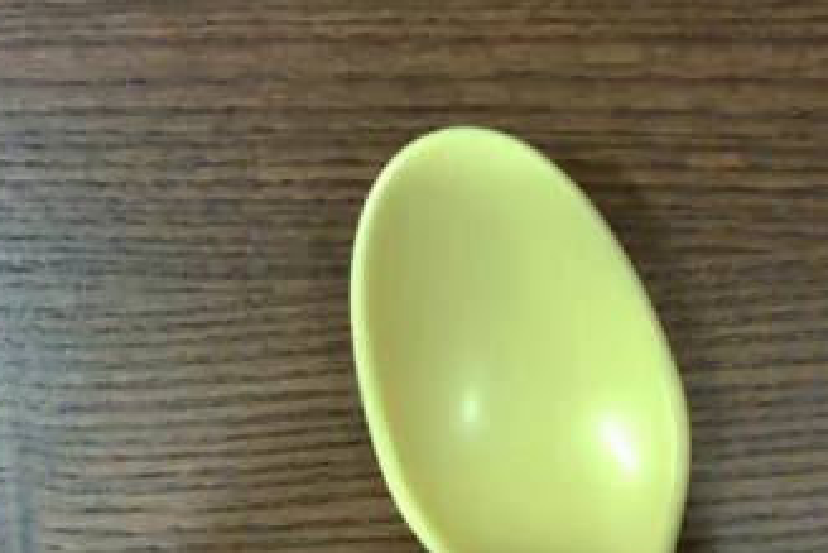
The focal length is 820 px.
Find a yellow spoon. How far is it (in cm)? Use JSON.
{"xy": [518, 374], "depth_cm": 8.9}
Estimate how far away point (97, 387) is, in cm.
9.7
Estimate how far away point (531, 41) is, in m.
0.09
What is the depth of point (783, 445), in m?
0.10
